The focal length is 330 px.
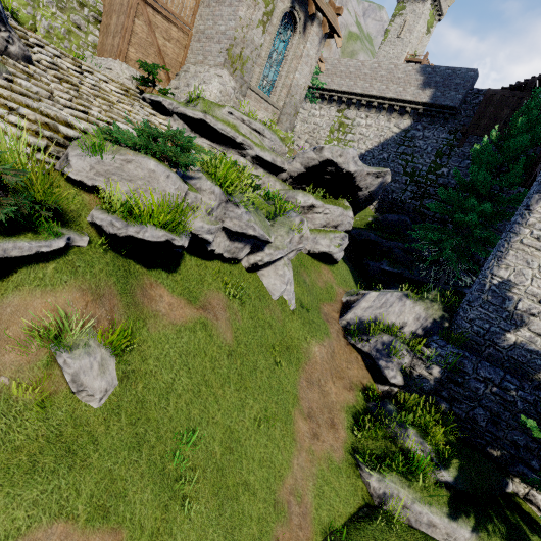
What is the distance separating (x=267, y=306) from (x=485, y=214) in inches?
548

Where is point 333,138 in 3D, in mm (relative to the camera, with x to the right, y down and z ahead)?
(5668, -11813, 30613)

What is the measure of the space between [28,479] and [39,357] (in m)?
1.73

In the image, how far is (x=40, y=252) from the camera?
5067 mm

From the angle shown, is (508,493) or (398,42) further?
(398,42)

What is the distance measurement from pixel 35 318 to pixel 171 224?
9.08 ft

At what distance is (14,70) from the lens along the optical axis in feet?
31.6

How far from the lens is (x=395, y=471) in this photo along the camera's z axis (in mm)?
8719

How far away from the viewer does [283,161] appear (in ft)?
55.4

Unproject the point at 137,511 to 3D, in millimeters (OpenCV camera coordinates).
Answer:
(-2163, 3931, 5005)

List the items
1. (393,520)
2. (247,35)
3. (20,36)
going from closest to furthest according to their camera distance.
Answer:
(393,520), (20,36), (247,35)

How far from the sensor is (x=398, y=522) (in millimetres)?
8008

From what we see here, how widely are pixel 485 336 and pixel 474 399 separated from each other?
223 centimetres

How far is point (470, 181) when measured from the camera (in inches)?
720

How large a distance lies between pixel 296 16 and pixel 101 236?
16.7m

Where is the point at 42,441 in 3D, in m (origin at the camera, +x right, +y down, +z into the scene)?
(-3.42, 2.57, 4.68)

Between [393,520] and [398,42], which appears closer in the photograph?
[393,520]

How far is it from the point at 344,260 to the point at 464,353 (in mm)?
10135

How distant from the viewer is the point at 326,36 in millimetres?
19233

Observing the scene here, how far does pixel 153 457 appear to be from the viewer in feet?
18.3

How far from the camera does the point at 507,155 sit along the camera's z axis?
1739 centimetres

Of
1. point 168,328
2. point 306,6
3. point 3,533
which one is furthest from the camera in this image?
point 306,6
